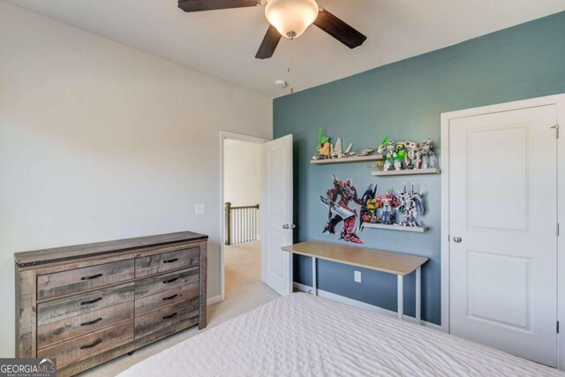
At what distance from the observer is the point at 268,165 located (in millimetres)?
3811

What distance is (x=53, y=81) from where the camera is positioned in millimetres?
2139

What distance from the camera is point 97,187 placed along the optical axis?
2.36m

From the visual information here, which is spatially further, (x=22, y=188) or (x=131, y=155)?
(x=131, y=155)

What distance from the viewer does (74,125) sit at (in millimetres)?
2238

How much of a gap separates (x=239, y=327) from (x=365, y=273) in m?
2.08

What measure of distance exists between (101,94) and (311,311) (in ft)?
8.22

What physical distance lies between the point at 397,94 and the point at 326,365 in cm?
266

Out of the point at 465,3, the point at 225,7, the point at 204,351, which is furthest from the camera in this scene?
the point at 465,3

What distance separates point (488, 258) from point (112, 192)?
3393 mm

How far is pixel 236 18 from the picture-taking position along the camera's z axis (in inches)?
82.0

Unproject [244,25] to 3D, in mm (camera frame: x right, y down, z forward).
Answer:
(-305, -1329, 2176)

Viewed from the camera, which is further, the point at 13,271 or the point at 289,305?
the point at 13,271

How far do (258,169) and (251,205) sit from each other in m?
0.98

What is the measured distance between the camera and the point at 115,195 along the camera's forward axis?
2465 mm

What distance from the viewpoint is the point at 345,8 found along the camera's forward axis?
77.3 inches

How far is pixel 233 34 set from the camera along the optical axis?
7.59ft

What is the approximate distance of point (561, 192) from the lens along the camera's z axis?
2.02 m

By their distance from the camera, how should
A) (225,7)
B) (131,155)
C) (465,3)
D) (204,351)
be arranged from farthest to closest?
(131,155), (465,3), (225,7), (204,351)

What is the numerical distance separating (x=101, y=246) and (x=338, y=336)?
1.98 m

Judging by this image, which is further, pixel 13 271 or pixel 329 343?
pixel 13 271

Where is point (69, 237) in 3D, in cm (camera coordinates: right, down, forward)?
(-176, 40, 221)

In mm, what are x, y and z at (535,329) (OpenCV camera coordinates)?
(2003, 1119, 2117)
